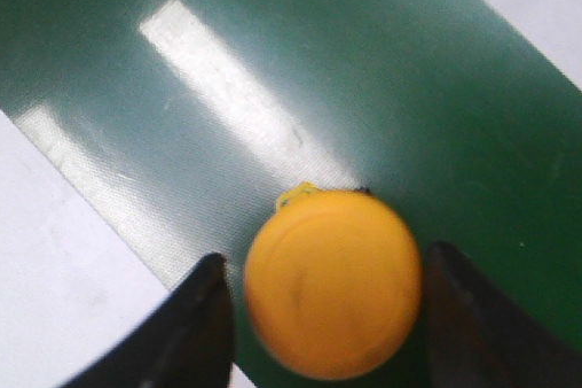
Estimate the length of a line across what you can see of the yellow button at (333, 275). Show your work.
Real size ≈ 3.9 cm
Edge pixels: (318, 379), (346, 190)
Apparent size = sqrt((346 - 318)^2 + (379 - 190)^2) = 191 px
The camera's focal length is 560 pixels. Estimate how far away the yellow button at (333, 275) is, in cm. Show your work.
Distance from the camera = focal length * real size / apparent size = 560 * 3.9 / 191 = 11.4 cm
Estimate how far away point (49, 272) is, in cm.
26.3
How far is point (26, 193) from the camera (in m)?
0.27
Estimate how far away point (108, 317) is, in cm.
26.0
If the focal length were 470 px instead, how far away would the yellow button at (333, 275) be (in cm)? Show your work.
Distance from the camera = focal length * real size / apparent size = 470 * 3.9 / 191 = 9.6 cm
